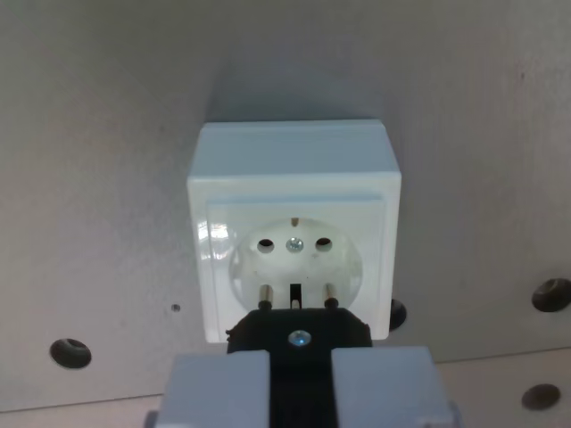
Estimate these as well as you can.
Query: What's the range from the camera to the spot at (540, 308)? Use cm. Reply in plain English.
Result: I'd estimate 23.0 centimeters.
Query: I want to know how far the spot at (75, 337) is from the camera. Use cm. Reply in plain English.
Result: The depth is 23.7 centimeters.
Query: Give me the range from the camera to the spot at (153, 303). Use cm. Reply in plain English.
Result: 22.7 centimeters or so.
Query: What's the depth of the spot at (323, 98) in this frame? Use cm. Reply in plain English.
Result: The camera is 18.4 centimeters from the spot at (323, 98).
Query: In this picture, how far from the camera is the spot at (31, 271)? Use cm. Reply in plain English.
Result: Its depth is about 22.0 centimeters.
